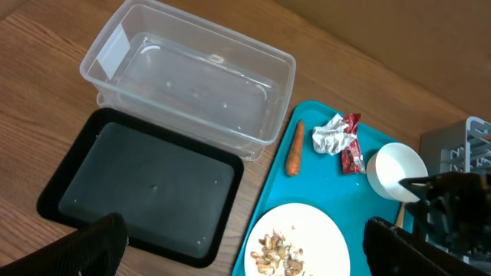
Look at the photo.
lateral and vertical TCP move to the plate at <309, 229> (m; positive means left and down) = (-0.115, +0.276)
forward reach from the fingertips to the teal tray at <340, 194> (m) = 0.327
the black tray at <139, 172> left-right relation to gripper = left
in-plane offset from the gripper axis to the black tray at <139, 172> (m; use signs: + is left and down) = (+0.184, +0.166)
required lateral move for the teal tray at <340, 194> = right
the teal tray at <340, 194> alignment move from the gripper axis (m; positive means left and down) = (-0.187, +0.245)
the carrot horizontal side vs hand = right
